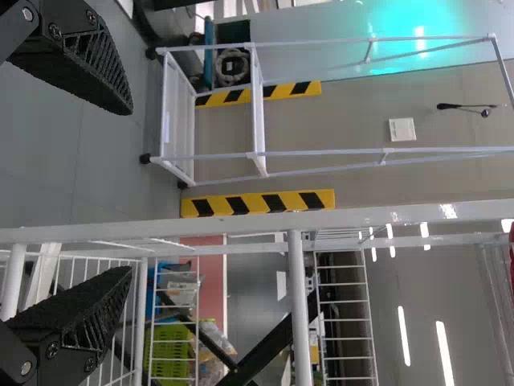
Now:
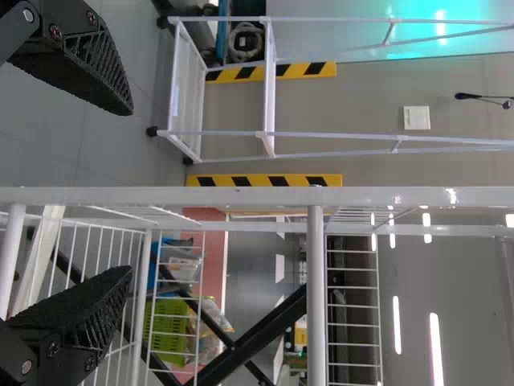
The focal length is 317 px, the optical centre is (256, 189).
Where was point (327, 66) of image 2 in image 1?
[312, 85]
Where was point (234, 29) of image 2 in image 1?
[220, 55]
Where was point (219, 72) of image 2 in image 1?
[208, 97]
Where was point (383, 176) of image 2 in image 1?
[374, 188]
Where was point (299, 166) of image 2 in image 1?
[292, 182]
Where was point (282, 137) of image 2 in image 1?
[273, 157]
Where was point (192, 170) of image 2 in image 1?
[186, 193]
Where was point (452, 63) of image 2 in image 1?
[431, 75]
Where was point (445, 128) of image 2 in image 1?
[430, 138]
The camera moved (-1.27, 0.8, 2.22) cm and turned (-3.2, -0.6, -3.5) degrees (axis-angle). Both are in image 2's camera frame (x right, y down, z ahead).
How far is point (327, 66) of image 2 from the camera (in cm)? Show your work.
Match in image 1: (312, 85)
Lens distortion: small
Without the rotation = (312, 85) rotated by (3.2, 0.6, 3.5) degrees = (324, 69)
Parallax in x = 324 - 327 = -3 px, too small to triangulate
Estimated depth ≈ 164.5 cm
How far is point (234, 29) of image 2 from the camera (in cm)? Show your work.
Match in image 1: (220, 55)
Lens distortion: small
Without the rotation = (220, 55) rotated by (3.2, 0.6, 3.5) degrees = (231, 32)
Parallax in x = 231 - 234 = -3 px, too small to triangulate
Estimated depth ≈ 177.5 cm
